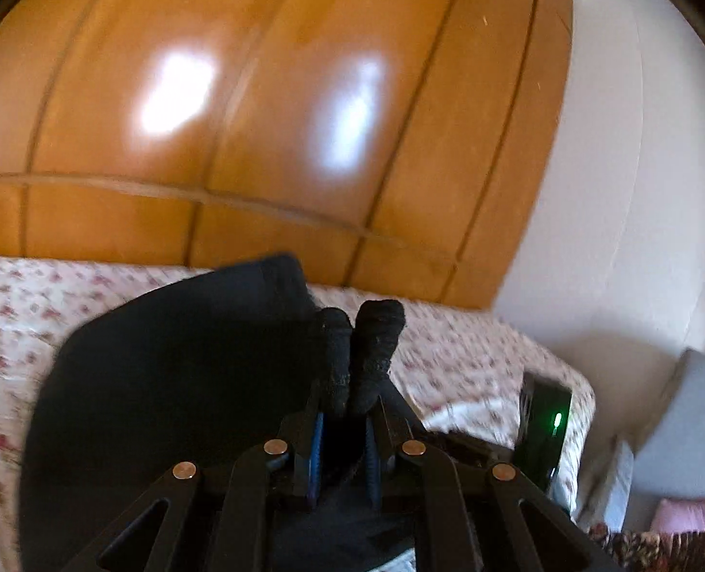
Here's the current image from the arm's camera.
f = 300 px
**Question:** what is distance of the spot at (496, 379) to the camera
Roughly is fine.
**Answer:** Roughly 21 in from the viewpoint.

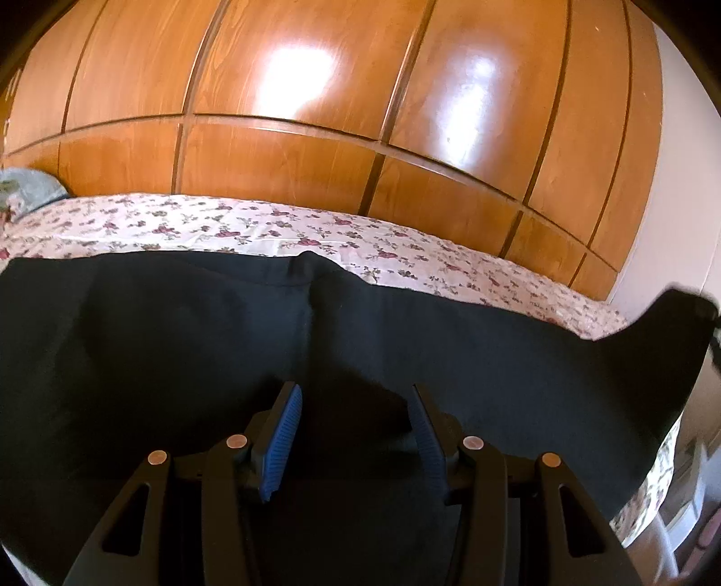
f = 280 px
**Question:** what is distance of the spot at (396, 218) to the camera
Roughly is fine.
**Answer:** Roughly 22 in from the viewpoint.

